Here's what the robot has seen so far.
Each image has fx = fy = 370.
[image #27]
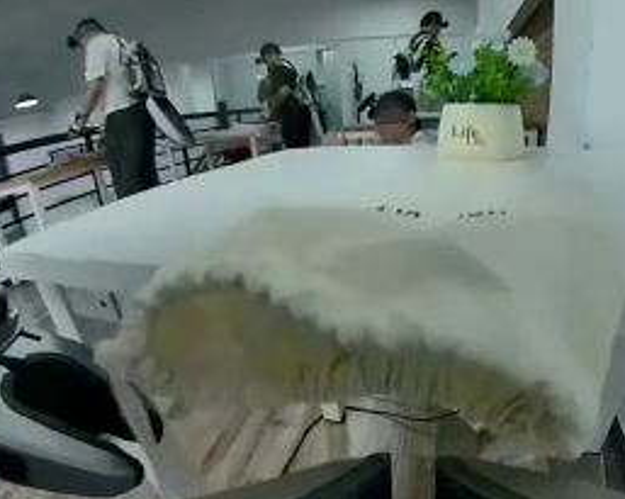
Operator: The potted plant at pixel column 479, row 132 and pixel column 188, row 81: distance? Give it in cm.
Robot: 718.9
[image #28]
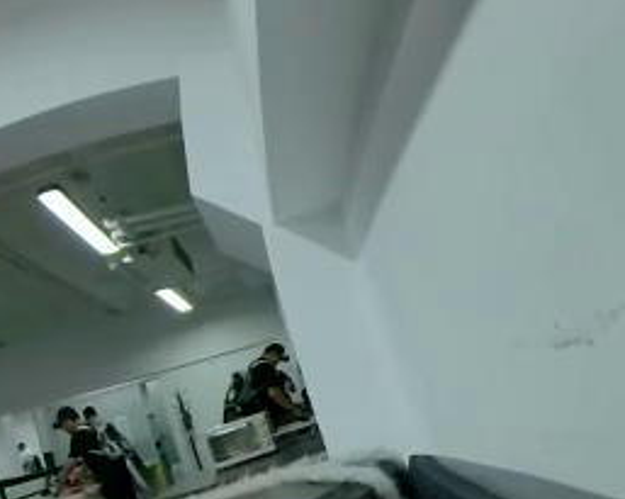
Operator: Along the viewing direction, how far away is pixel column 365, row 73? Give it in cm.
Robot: 55.2
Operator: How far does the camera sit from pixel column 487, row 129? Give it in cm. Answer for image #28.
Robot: 30.8
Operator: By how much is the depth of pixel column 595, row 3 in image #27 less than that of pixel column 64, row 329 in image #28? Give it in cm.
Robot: 560.4
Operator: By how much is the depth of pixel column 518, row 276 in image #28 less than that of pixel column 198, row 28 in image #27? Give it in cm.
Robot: 586.4
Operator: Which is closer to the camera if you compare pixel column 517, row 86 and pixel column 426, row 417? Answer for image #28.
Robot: pixel column 517, row 86
